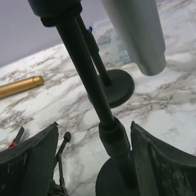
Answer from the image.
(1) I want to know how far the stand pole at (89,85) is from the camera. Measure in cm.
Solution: 12.0 centimeters
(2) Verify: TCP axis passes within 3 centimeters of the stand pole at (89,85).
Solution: no
